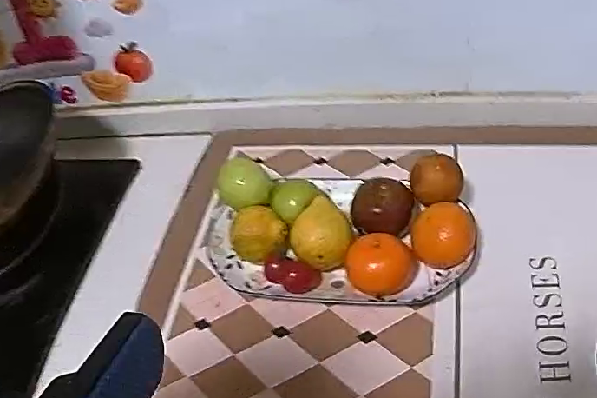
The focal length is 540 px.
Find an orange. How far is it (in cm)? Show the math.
Pixel: (379, 263)
Edge pixels: (355, 240), (403, 289)
Span in pixels = sqrt((403 - 355)^2 + (289 - 240)^2) = 69 px
True span ≈ 6.3 cm
Distance from the camera = focal length * true span / span in pixels = 540 * 6.3 / 69 = 49.3 cm
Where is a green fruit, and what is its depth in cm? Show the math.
Pixel: (244, 184)
Edge pixels: (220, 169), (267, 201)
Span in pixels = sqrt((267 - 220)^2 + (201 - 169)^2) = 57 px
True span ≈ 6.1 cm
Distance from the camera = focal length * true span / span in pixels = 540 * 6.1 / 57 = 57.8 cm
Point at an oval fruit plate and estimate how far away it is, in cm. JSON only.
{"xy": [244, 275], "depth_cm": 53.1}
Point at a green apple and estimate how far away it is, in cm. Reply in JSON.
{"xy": [292, 196], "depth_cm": 54.7}
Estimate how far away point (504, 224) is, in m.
0.568
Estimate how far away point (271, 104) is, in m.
0.696
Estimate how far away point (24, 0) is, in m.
0.606
